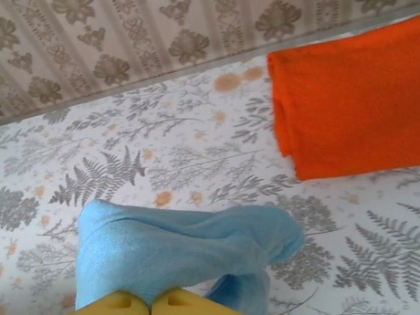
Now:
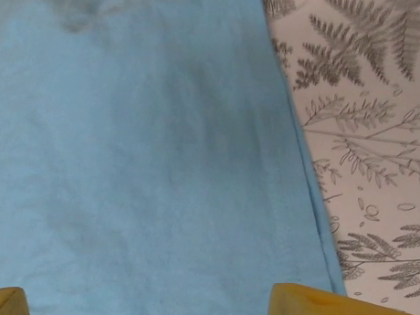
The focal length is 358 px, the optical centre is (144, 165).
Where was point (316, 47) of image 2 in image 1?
[350, 260]
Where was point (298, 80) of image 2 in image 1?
[336, 281]
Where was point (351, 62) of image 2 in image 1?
[374, 277]
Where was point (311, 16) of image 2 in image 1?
[347, 238]
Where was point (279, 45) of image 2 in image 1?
[324, 252]
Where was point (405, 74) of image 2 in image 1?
[411, 295]
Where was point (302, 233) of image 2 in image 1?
out of view
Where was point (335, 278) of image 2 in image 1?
out of view
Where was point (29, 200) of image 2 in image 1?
out of view
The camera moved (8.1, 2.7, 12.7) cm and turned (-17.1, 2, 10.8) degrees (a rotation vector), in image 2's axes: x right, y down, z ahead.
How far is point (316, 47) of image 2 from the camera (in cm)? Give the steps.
Match in image 1: (350, 260)
Lens distortion: small
Corrected for the turn = (350, 260) rotated by (17.1, -2, -10.8) degrees = (334, 114)
Shift in y = 114 − 47 = 67 px
Pixels from centre = 114 − 165 = -51 px
Depth = (focal length × move down − pixels from centre × move ahead) / shift = (358 × 2.7 − (-51) × 12.7) / 67 = (966.6 − (-647.7)) / 67 = 1614.3 / 67 = 24.1 cm
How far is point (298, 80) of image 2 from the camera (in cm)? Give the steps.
Match in image 1: (336, 281)
Lens distortion: small
Corrected for the turn = (336, 281) rotated by (17.1, -2, -10.8) degrees = (321, 136)
Shift in y = 136 − 80 = 56 px
Pixels from centre = 136 − 165 = -29 px
Depth = (focal length × move down − pixels from centre × move ahead) / shift = (358 × 2.7 − (-29) × 12.7) / 56 = (966.6 − (-368.3)) / 56 = 1334.9 / 56 = 23.8 cm
